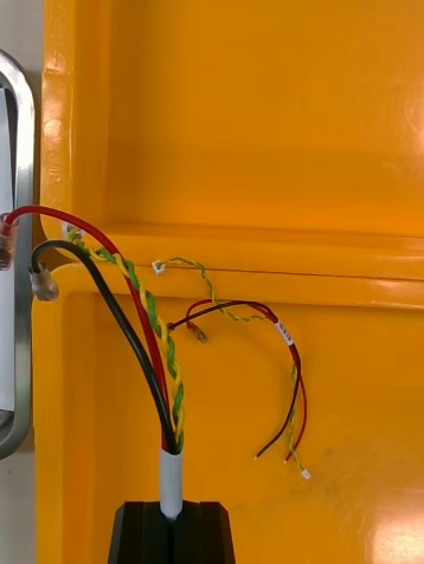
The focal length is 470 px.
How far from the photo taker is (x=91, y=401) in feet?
1.02

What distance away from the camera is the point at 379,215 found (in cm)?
30.1

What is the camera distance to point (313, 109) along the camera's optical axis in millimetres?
290

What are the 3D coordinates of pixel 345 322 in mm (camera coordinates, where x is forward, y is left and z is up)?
(311, -86, -26)

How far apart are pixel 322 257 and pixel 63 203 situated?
13.3 cm

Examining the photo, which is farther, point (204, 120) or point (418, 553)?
point (418, 553)

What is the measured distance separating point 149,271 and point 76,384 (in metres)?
0.09

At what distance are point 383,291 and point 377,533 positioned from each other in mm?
198

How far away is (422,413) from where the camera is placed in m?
0.32

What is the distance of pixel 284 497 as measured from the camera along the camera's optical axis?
329 millimetres

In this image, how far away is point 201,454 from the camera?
12.70 inches

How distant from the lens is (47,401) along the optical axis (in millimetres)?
247

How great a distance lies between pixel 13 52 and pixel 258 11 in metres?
0.15

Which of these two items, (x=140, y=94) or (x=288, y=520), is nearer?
(x=140, y=94)

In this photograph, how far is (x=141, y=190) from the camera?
295mm

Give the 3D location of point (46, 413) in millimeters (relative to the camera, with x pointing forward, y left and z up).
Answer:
(248, 90, -72)

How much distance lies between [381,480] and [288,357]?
0.11 m

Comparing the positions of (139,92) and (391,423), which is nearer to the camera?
(139,92)

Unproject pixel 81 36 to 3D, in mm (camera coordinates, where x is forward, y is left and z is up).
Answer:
(227, 65, 122)

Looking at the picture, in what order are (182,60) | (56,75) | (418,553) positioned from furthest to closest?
(418,553) > (182,60) > (56,75)

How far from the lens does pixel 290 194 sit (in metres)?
0.30

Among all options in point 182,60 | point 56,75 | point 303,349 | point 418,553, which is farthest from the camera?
point 418,553

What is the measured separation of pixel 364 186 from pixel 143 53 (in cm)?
15.7
